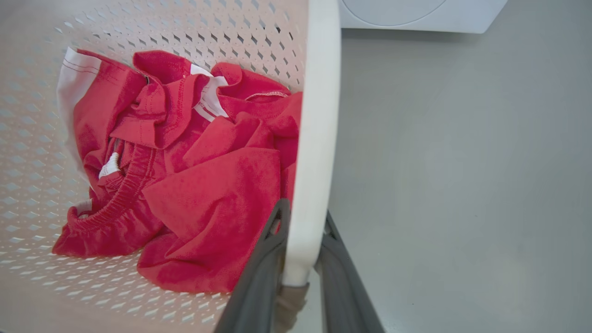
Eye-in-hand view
Looking at this photo, what's the depth of the surface at (105, 125)? Reply in plain English.

Roughly 7.0 inches.

What distance separates the surface at (82, 48) from the camera? Reply in plain English.

The depth is 7.1 inches.

Please tell me the depth of the surface at (78, 89) as seen from the camera. Reply in plain English.

I'd estimate 7.3 inches.

Work out how far the surface at (77, 111) is from the camera's viewpoint. Reply in plain English.

That's 7.3 inches.

Please tell me the depth of the surface at (157, 66) as seen from the camera. Reply in plain English.

The surface at (157, 66) sits about 7.1 inches away.

Could you estimate how far the surface at (223, 44) is from the camera? Reply in plain English.

Close to 6.6 inches.

